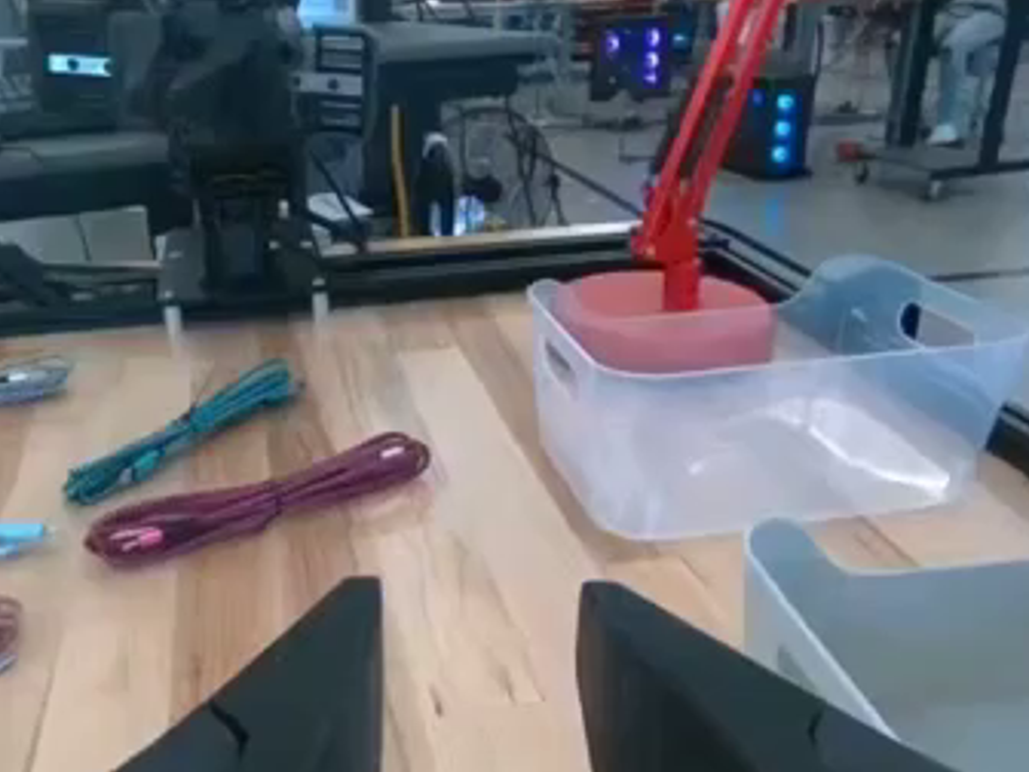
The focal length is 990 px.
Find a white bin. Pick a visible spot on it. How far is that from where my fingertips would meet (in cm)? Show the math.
Where the fingertips would meet: at (483, 617), depth ≈ 10.9 cm
White bin: at (837, 430), depth ≈ 42.6 cm
Ahead = object depth − fingertip depth = 42.6 − 10.9 = 31.7 cm
Right of the fingertips ≈ 18.4 cm
Down from the fingertips ≈ -2.6 cm
Distance = √(ahead² + right² + down²) = √(31.7² + 18.4² + (-2.6)²) = 36.7 cm
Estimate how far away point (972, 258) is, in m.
3.796
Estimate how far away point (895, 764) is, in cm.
6.5
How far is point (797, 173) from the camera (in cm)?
519.7
